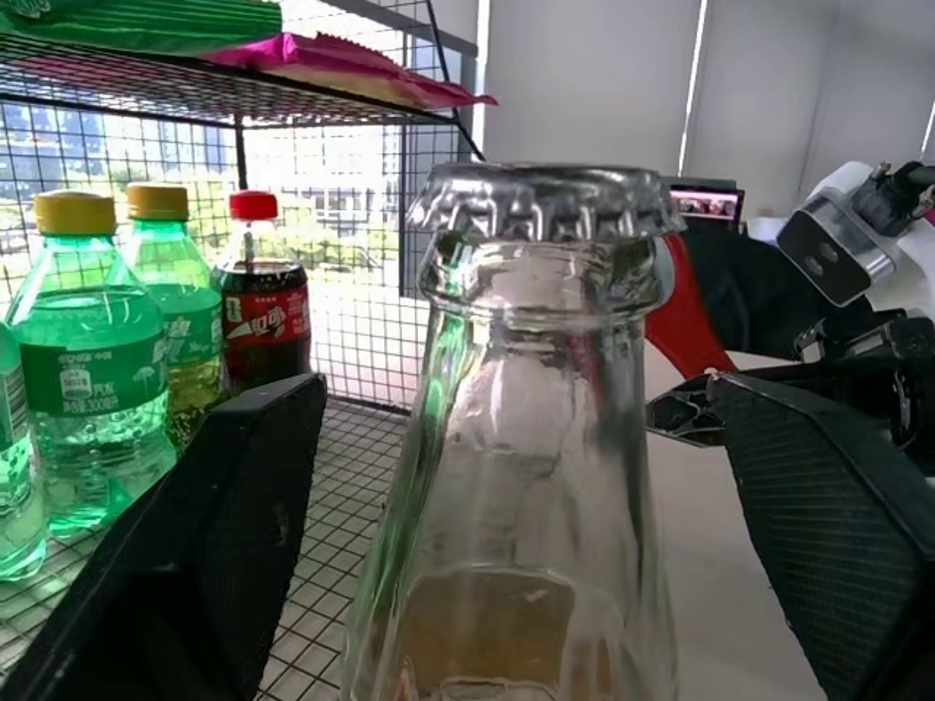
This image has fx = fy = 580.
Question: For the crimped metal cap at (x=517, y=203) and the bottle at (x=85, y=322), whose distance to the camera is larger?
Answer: The bottle, by depth.

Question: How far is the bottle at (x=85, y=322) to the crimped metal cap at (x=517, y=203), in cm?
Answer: I'd say 23.5 cm.

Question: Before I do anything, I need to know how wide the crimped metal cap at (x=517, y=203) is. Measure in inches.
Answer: That'd be about 0.4 in.

